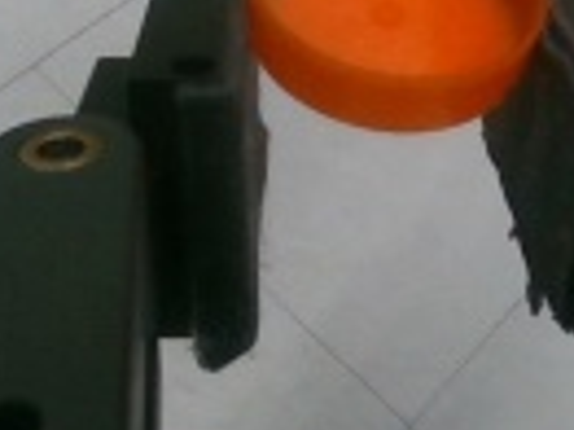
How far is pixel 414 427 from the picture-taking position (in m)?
0.149

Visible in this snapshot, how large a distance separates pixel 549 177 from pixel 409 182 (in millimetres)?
75

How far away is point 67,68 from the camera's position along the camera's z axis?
0.175 m

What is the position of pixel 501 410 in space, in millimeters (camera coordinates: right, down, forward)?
(33, 30, 151)

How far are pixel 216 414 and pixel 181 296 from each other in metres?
0.064

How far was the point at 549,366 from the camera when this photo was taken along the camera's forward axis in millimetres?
154

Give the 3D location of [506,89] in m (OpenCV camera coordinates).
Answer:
(0.023, -0.013, 0.097)

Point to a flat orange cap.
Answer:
(392, 6)

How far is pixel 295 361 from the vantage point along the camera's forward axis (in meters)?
0.153

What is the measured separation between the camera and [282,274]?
15.9 cm

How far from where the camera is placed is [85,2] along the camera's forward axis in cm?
18.2

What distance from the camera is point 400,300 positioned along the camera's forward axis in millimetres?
158

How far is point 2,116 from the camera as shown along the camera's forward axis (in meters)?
0.170

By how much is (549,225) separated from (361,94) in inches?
0.89
